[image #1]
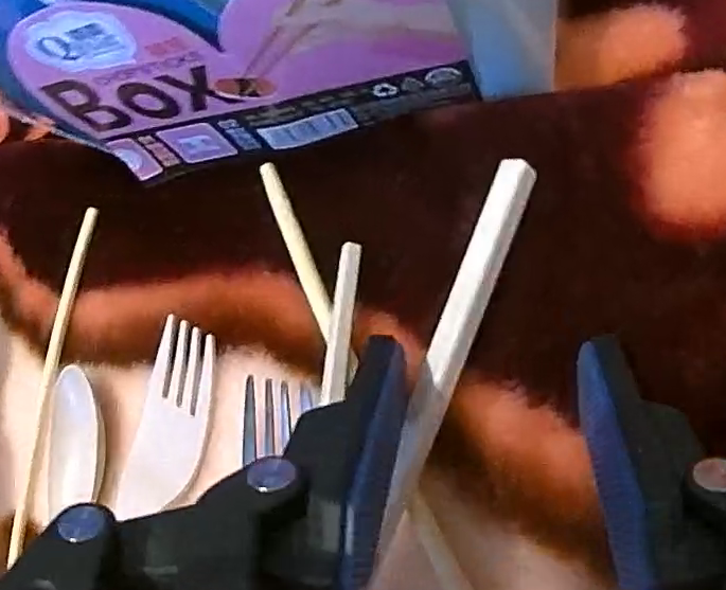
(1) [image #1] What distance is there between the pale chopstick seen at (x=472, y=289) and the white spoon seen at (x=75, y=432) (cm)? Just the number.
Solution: 12.9
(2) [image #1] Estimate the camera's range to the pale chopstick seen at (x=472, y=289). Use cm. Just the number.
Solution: 13.2
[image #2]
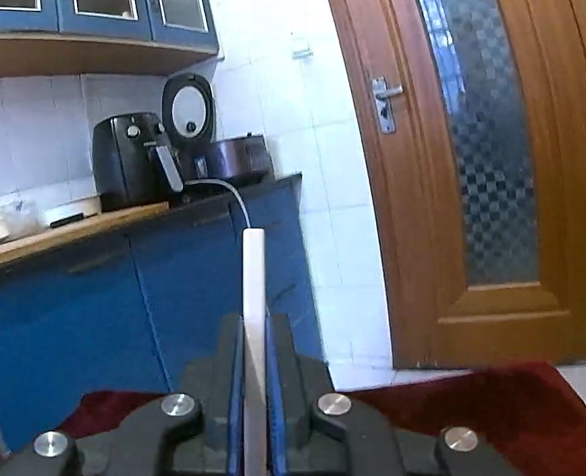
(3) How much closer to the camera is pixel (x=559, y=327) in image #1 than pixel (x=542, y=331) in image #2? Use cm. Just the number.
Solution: 107.6
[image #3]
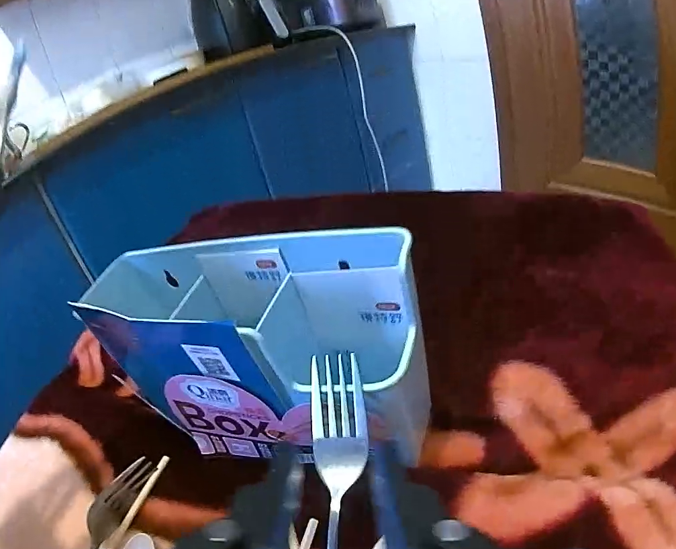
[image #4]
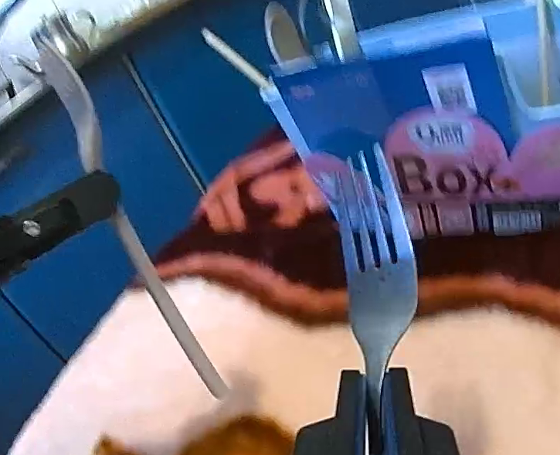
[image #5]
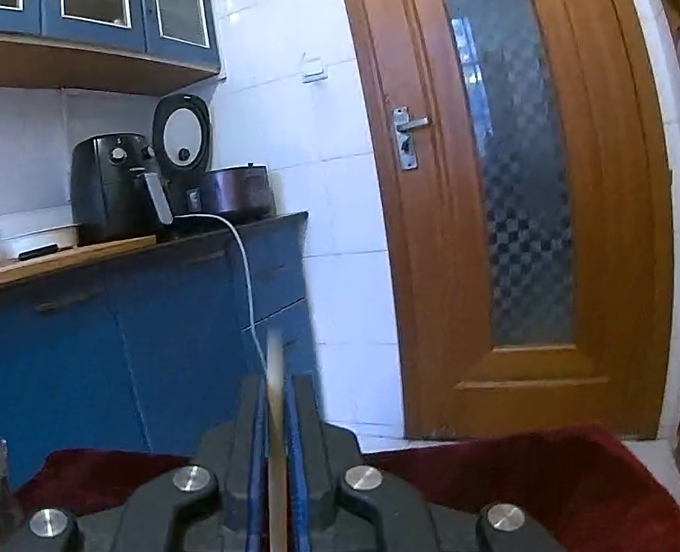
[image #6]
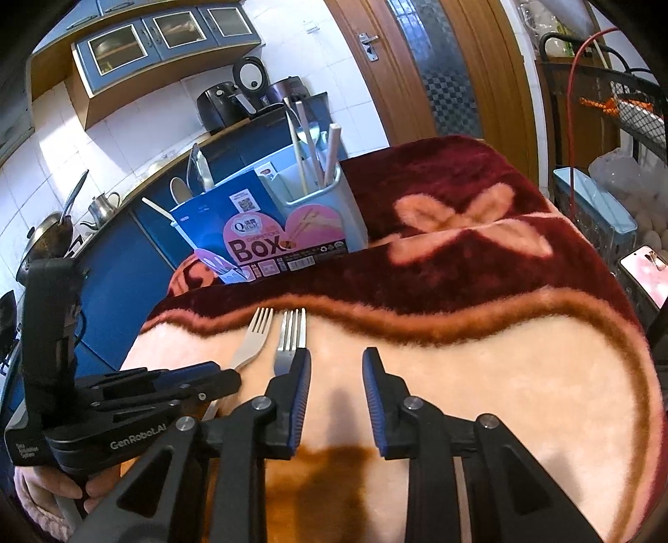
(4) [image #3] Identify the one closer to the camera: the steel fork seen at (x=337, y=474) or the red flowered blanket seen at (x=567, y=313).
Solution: steel fork
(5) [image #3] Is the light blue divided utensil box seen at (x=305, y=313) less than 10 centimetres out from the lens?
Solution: Nope.
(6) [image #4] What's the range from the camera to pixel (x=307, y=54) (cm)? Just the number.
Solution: 29.3
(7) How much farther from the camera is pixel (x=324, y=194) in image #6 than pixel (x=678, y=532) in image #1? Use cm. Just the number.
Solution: 13.2
